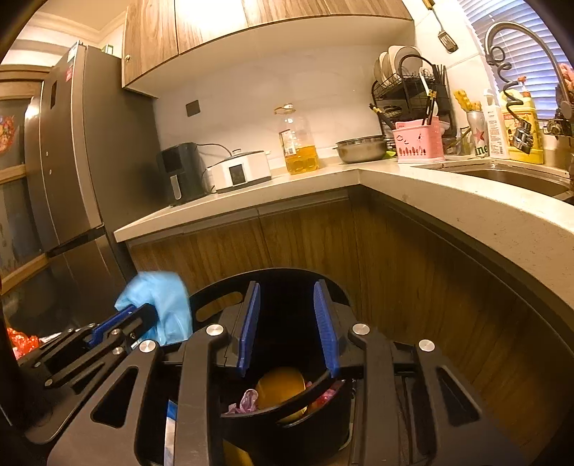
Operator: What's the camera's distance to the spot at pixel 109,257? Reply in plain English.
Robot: Approximately 27.3 inches.
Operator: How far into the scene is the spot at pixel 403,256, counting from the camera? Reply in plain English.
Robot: Somewhere near 18.2 inches.
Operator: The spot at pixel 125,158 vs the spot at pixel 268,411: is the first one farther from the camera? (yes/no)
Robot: Yes.
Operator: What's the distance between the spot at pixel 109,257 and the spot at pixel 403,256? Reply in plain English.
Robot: Looks like 40.2 inches.
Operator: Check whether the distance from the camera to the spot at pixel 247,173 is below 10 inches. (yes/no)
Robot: No.
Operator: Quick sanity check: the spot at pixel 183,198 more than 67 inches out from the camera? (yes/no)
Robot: No.
